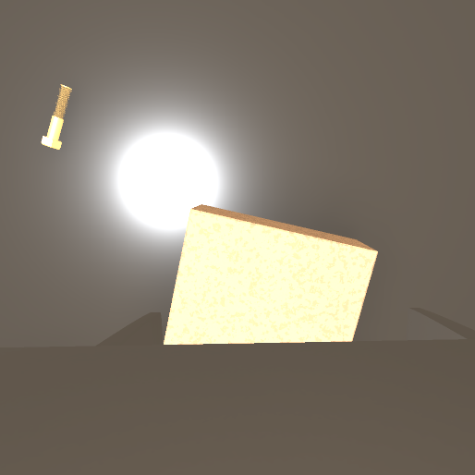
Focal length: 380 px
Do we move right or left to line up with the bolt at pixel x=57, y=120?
left

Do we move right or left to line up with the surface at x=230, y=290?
left

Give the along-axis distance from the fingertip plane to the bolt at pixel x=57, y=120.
around 5.9 cm

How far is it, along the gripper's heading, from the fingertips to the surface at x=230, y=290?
around 2.7 cm

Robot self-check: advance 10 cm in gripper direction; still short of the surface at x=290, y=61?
no

